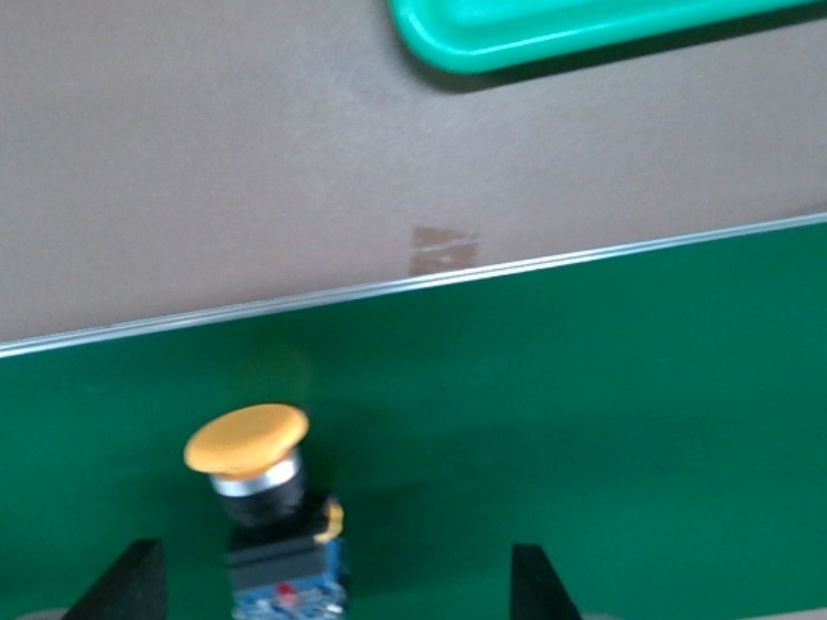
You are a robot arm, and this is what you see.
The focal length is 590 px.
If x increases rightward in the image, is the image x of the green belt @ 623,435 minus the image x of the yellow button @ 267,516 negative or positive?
positive

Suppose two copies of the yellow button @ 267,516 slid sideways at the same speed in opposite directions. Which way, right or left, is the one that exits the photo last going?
right

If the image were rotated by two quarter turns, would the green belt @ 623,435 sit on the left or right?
left

